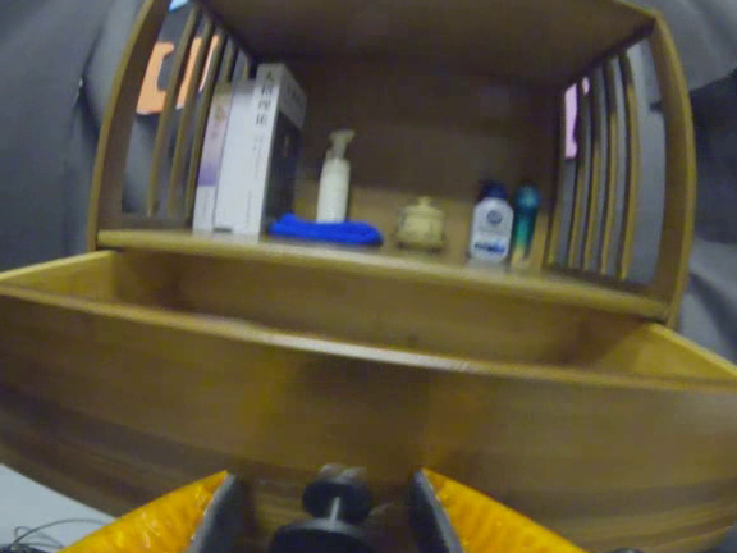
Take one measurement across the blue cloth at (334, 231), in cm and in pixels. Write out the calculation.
Physical span ≈ 14.4 cm
Edges: (272, 225), (381, 237)
Span in the image = √((381 − 272)² + (237 − 225)²) = 110 px
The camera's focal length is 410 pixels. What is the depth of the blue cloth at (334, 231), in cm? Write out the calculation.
Depth = focal length × physical span / span in the image = 410 × 14.4 / 110 = 53.7 cm
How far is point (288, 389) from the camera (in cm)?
13.5
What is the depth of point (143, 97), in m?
0.944
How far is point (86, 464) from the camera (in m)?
0.160
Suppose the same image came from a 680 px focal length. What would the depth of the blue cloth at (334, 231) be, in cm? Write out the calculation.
Depth = focal length × physical span / span in the image = 680 × 14.4 / 110 = 89.0 cm
